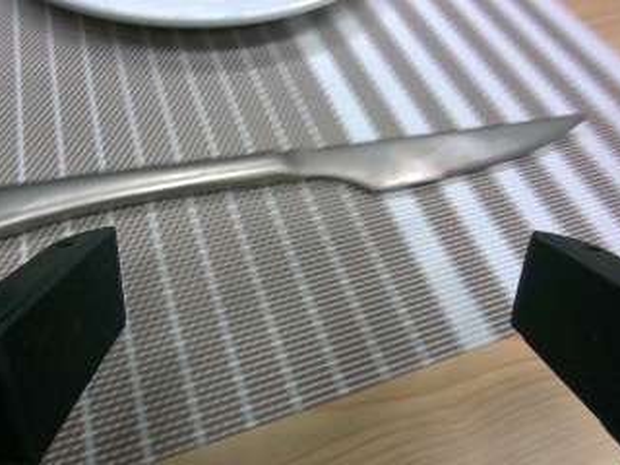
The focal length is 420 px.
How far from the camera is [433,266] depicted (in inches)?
5.32

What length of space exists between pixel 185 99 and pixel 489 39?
146 mm

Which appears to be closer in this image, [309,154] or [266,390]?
[266,390]

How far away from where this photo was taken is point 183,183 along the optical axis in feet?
0.43

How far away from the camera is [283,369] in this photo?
0.11 metres

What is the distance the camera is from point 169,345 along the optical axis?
0.360 feet

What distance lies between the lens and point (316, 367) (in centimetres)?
11.3

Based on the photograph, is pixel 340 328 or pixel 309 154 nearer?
pixel 340 328

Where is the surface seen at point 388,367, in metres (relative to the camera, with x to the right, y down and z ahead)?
(0.021, 0.037, 0.116)

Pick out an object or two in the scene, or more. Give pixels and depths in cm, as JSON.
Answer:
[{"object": "knife", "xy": [237, 175], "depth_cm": 13.5}]

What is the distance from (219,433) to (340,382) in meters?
0.03

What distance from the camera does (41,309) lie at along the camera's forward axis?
0.200ft

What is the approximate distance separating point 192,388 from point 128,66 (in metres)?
0.13

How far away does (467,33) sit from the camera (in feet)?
0.67

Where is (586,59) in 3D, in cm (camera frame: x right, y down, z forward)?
(12.9, -8.1, 20.6)

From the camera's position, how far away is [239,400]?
0.347 ft

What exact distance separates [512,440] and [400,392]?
3.0 cm

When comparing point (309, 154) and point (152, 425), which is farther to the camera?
point (309, 154)
